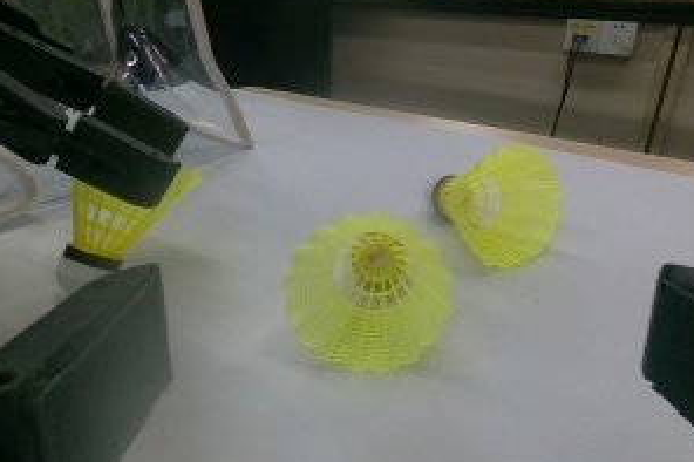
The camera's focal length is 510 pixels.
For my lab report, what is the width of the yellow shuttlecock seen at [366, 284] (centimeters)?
That'd be about 6.4 cm.
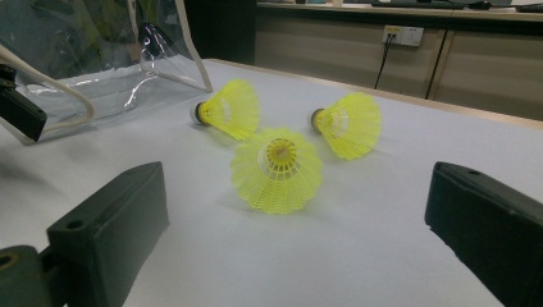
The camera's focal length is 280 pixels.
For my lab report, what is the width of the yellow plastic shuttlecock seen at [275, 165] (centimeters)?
That'd be about 6.4 cm.
